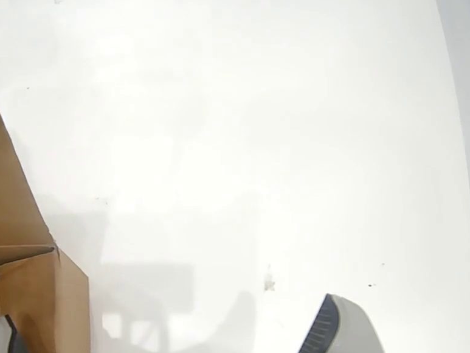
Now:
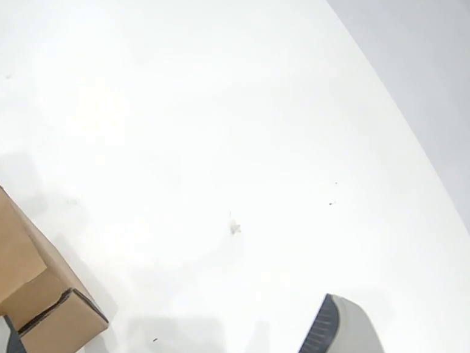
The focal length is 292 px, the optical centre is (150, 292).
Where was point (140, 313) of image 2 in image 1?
[149, 350]
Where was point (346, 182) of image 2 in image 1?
[392, 267]
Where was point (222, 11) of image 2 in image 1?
[334, 4]
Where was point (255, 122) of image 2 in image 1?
[328, 165]
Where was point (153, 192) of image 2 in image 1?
[197, 217]
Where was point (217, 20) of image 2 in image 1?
[325, 14]
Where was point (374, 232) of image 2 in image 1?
[397, 327]
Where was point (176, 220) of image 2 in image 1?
[212, 258]
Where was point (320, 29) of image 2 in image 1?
[428, 71]
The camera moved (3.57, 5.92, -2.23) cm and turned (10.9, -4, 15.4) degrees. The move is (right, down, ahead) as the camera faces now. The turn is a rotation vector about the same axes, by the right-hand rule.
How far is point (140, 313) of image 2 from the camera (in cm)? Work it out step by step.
In image 1: (149, 350)
Lens distortion: small
Without the rotation = (149, 350) rotated by (-10.9, 4, -15.4) degrees = (194, 406)
Shift in y = 406 − 313 = 93 px
Pixels from centre = 406 − 292 = 114 px
Depth = (focal length × move down − pixels from centre × move ahead) ÷ shift = (292 × 5.92 − 114 × (-2.23)) ÷ 93 = (1728.64 − (-254.22)) ÷ 93 = 1982.86 ÷ 93 = 21.3 cm
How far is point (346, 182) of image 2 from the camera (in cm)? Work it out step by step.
In image 1: (392, 267)
Lens distortion: too large to triangulate
Depth by eye ≈ 23.1 cm
